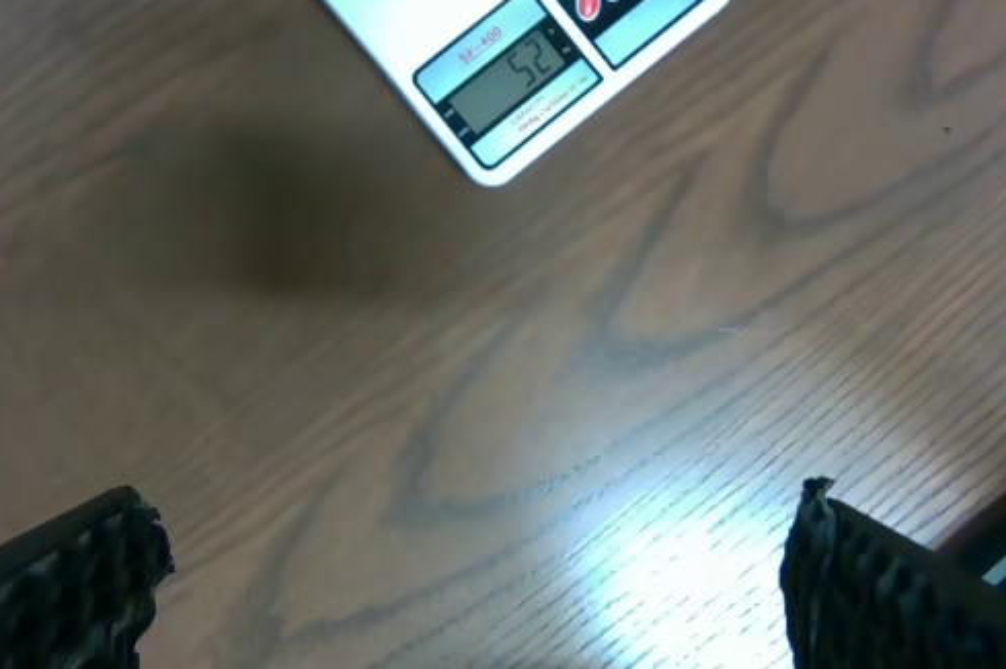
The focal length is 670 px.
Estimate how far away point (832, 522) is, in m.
0.088
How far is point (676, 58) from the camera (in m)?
0.313
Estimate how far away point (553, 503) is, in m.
0.298
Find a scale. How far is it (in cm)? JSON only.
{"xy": [510, 21], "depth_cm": 29.7}
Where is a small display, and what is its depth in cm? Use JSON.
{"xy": [528, 64], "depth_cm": 29.7}
